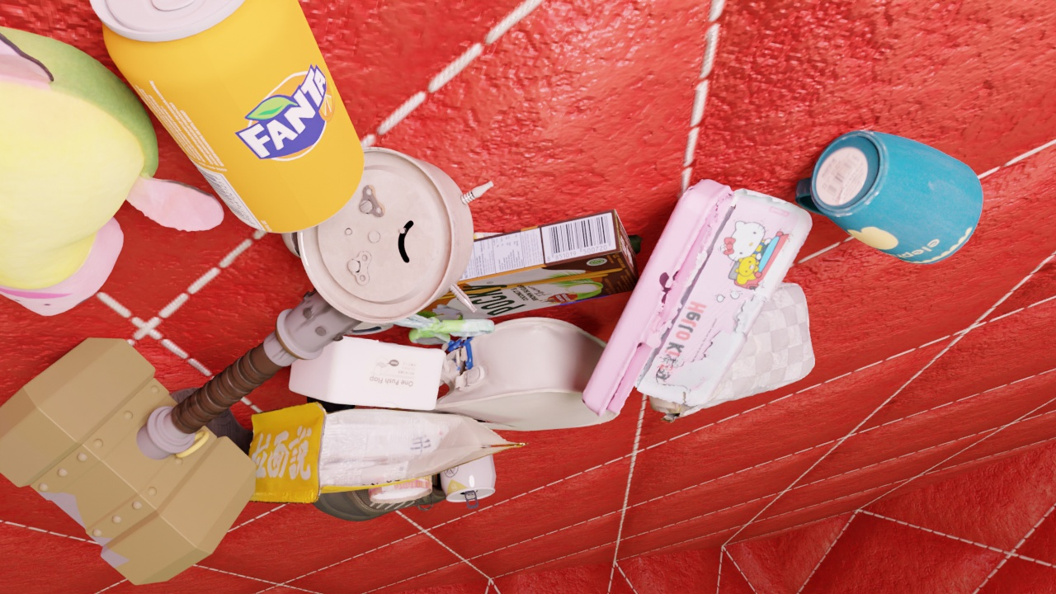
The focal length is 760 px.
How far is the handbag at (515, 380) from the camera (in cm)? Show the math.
Opposite edges: (447, 412), (616, 413)
Real size parallel to the image plane ≈ 17.1 cm
Size in pixels = √((616 - 447)² + (413 - 412)²) = 169 px
Distance = focal length × real size / size in pixels = 760 × 17.1 / 169 = 76.9 cm
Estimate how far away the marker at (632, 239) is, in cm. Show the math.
Opposite edges: (475, 239), (642, 240)
Real size parallel to the image plane ≈ 13.3 cm
Size in pixels = √((642 - 475)² + (240 - 239)²) = 167 px
Distance = focal length × real size / size in pixels = 760 × 13.3 / 167 = 60.5 cm
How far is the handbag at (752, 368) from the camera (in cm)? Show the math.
Opposite edges: (663, 419), (806, 297)
Real size parallel to the image plane ≈ 18.3 cm
Size in pixels = √((806 - 663)² + (419 - 297)²) = 188 px
Distance = focal length × real size / size in pixels = 760 × 18.3 / 188 = 74.0 cm
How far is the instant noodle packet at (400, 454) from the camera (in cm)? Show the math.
Opposite edges: (250, 445), (522, 445)
Real size parallel to the image plane ≈ 25.7 cm
Size in pixels = 522 - 250 = 272 px
Distance = focal length × real size / size in pixels = 760 × 25.7 / 272 = 71.8 cm
